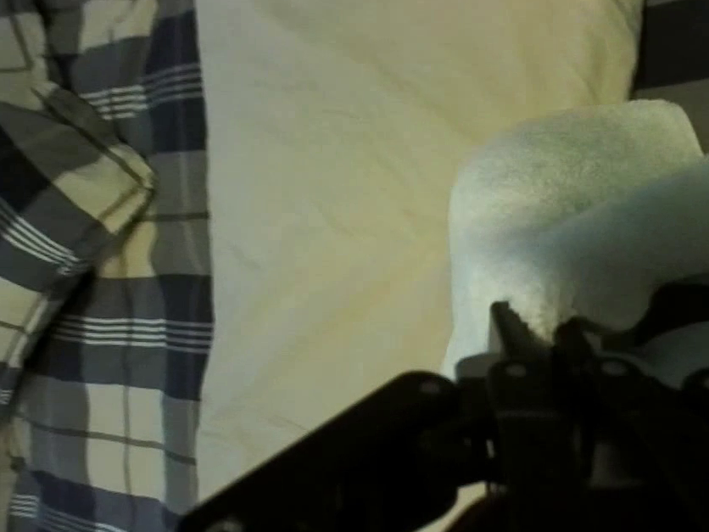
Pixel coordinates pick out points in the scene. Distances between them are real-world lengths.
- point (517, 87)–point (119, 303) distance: 65.9 cm
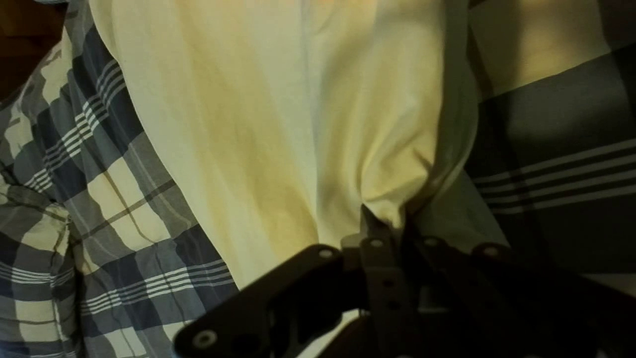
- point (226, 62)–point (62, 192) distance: 58.7 cm
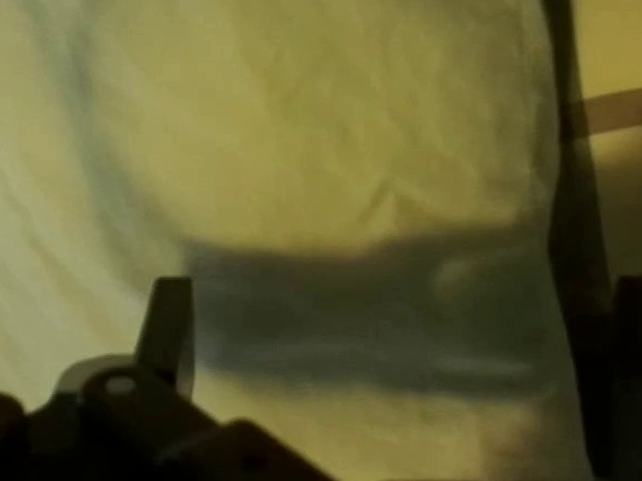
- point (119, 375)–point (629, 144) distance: 13.1 cm
